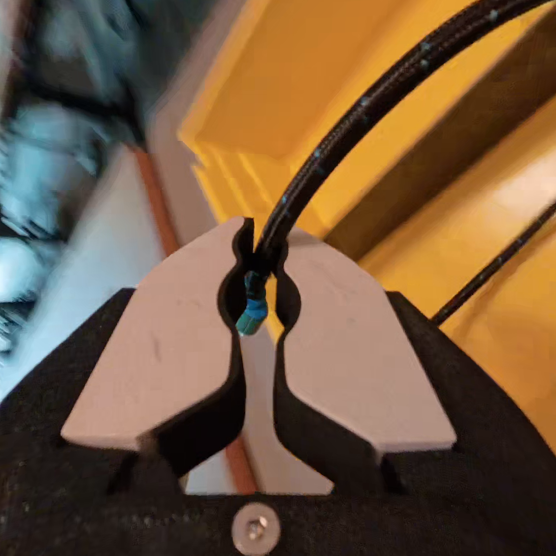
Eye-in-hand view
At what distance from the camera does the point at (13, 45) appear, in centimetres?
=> 131 cm
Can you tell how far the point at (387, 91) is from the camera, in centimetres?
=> 9 cm
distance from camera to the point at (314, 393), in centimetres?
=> 7 cm
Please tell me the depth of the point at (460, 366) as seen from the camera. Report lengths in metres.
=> 0.08 m
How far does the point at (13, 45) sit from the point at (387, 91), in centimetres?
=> 174 cm
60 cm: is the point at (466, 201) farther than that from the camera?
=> nope
